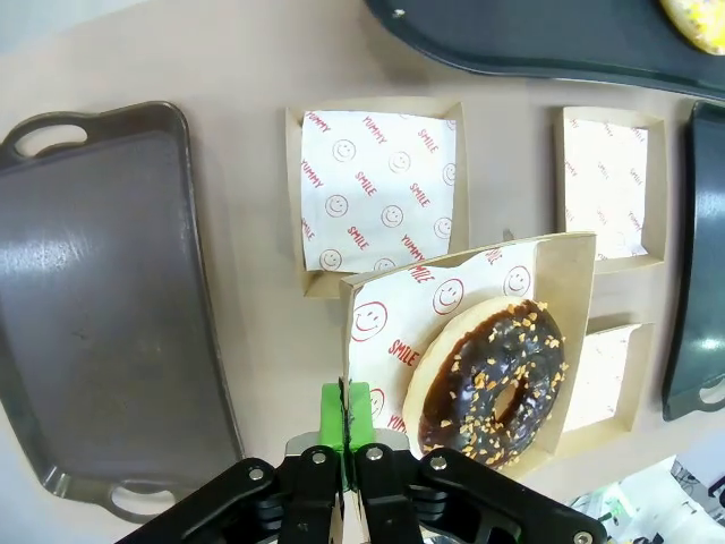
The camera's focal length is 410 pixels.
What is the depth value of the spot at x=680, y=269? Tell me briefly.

The spot at x=680, y=269 is at a depth of 0.371 meters.

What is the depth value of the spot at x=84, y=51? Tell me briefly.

The spot at x=84, y=51 is at a depth of 0.268 meters.

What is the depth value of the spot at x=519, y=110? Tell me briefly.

The spot at x=519, y=110 is at a depth of 0.320 meters.

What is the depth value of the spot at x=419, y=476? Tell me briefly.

The spot at x=419, y=476 is at a depth of 0.095 meters.

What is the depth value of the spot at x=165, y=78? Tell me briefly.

The spot at x=165, y=78 is at a depth of 0.285 meters.

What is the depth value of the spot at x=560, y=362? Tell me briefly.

The spot at x=560, y=362 is at a depth of 0.188 meters.

